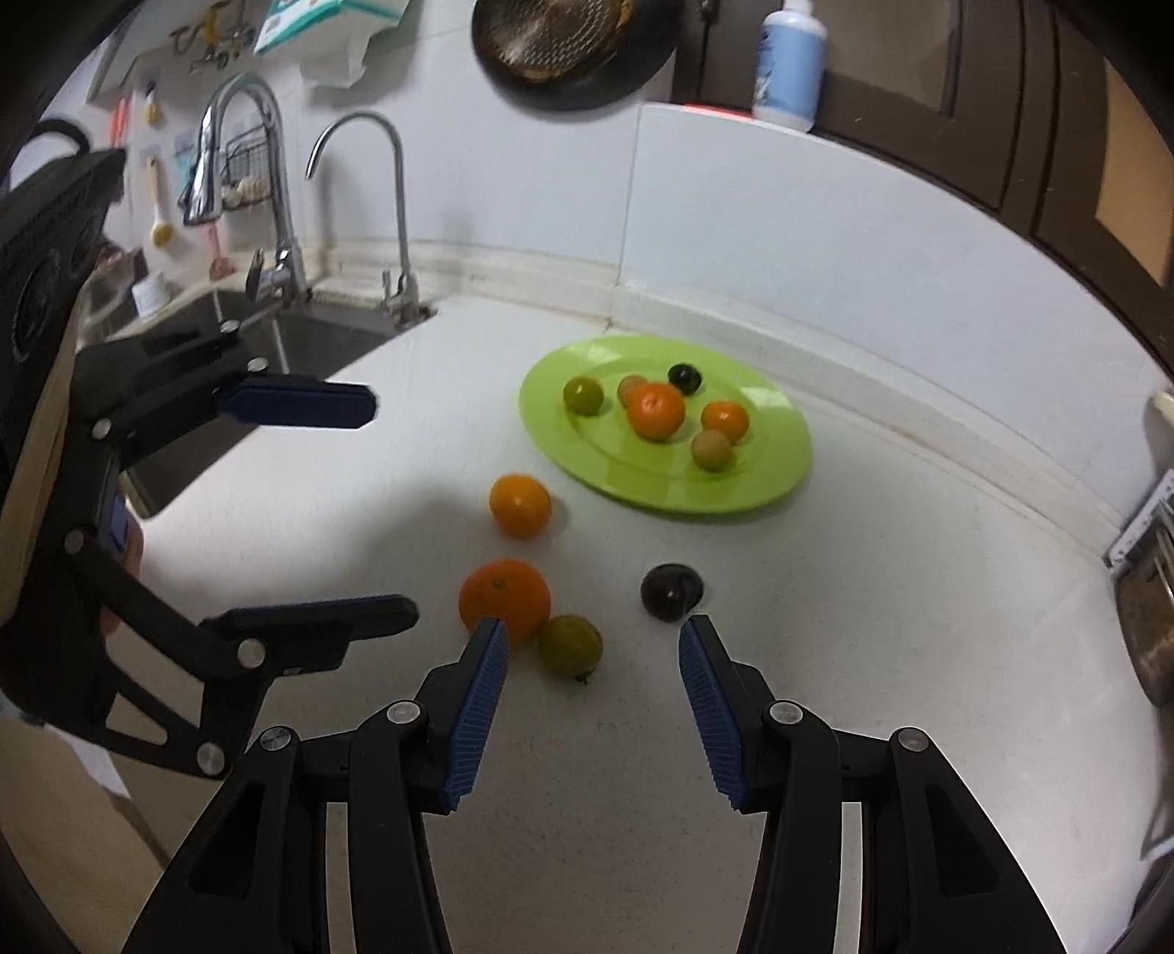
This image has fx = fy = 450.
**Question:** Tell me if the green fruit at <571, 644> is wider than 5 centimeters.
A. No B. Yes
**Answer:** A.

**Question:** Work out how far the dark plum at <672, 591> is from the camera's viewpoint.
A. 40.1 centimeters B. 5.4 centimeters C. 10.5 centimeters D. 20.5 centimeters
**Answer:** D.

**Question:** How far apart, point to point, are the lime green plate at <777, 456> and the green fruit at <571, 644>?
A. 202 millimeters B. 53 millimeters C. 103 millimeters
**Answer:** A.

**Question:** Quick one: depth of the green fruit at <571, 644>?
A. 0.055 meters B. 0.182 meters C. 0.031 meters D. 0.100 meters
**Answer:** B.

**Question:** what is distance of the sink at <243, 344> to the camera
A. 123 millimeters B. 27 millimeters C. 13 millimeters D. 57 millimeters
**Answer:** A.

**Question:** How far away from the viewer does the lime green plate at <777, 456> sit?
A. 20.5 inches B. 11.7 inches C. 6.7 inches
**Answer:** B.

